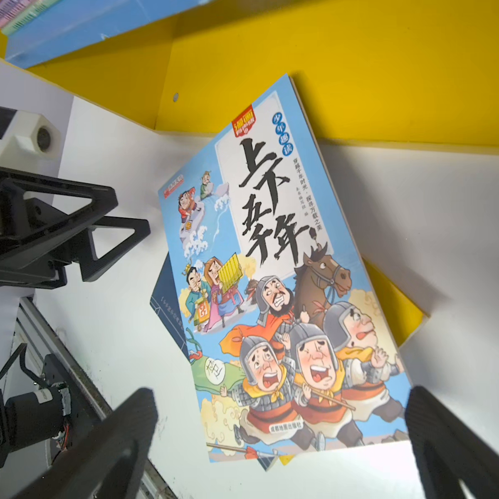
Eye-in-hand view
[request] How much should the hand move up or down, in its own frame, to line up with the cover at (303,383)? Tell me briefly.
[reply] Move 68 millimeters down.
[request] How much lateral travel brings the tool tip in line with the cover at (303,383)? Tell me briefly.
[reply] 16 millimeters to the right.
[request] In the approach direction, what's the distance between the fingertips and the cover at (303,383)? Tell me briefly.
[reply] About 63 millimeters along the axis.
